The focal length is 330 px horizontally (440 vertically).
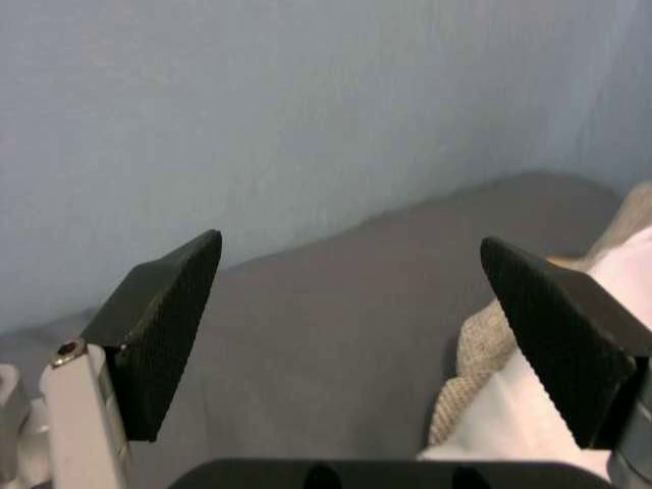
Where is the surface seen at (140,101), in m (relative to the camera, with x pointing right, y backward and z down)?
(-0.166, -0.299, -0.099)

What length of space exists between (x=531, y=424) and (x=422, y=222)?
0.309 metres

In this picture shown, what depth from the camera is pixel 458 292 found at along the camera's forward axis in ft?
1.259

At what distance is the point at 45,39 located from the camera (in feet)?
0.833

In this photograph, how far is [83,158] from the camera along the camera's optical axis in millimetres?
297

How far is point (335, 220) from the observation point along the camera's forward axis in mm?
464

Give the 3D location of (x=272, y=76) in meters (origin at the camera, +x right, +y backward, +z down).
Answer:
(-0.053, -0.343, -0.132)

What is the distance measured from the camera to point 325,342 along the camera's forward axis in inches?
13.36

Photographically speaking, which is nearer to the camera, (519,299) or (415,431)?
(519,299)

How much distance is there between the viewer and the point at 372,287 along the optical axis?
1.297 ft

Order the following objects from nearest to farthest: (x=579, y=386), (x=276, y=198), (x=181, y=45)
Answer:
(x=579, y=386), (x=181, y=45), (x=276, y=198)

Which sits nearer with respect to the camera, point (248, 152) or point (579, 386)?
point (579, 386)

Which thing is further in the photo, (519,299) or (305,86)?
(305,86)

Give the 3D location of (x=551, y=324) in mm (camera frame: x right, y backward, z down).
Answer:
(64, -92, 16)

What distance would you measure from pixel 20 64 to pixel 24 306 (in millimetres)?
179

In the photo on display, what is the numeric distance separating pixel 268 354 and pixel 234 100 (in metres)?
0.194

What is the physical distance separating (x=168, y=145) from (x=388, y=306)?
0.870 ft

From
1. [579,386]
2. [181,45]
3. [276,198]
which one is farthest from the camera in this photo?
[276,198]

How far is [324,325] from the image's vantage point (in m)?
0.354

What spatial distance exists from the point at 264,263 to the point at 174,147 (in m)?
0.145

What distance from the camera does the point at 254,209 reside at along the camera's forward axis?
39.8cm

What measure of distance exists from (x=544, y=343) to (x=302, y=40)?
31.8 cm

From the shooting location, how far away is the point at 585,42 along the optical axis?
1.804 ft
